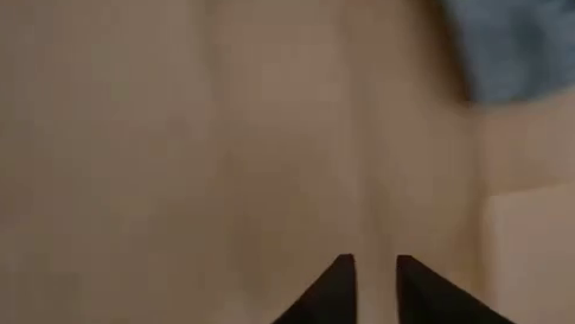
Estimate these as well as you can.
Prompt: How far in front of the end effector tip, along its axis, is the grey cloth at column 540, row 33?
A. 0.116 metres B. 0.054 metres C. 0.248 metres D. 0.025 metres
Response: B

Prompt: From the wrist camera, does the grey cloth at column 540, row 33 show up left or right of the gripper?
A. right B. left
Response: A

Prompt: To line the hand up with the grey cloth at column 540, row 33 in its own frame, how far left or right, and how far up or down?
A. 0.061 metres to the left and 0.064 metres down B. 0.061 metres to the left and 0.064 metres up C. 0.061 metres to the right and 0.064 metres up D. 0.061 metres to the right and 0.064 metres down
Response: C

